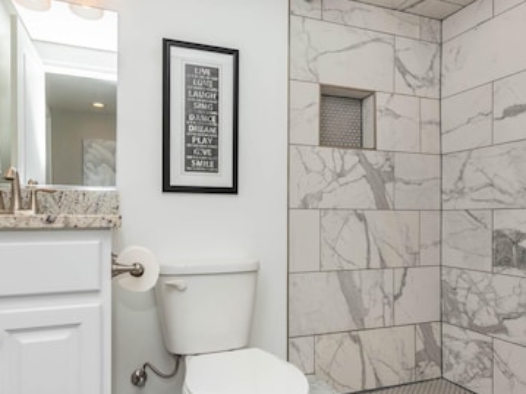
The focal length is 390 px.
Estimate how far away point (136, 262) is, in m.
1.326
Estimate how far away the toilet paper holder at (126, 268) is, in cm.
130.6
